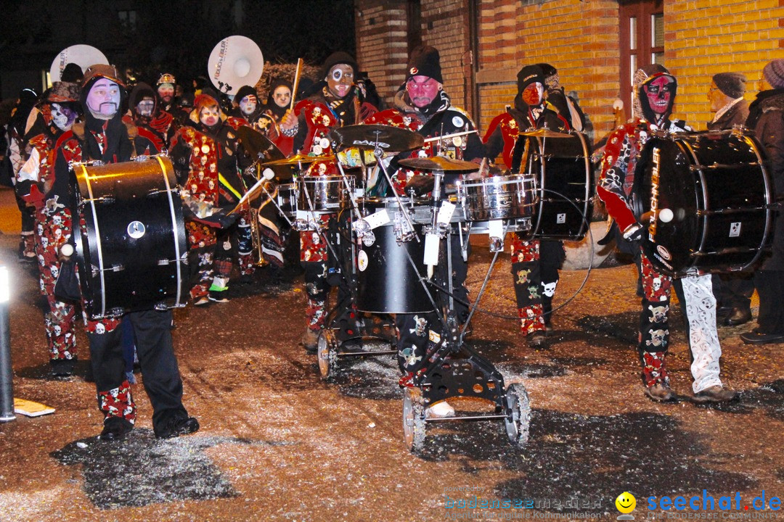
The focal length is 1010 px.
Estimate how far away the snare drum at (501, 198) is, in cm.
508.6
